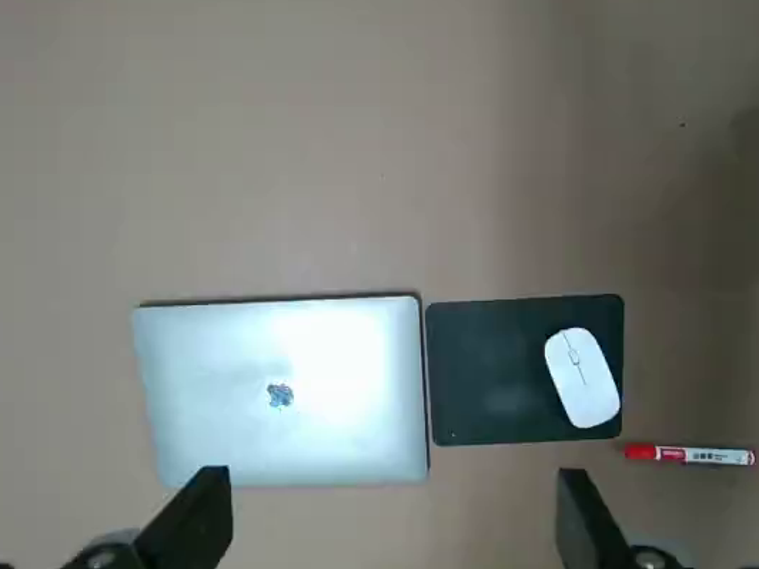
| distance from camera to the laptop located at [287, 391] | 59.8 centimetres |
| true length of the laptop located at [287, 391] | 30.3 centimetres |
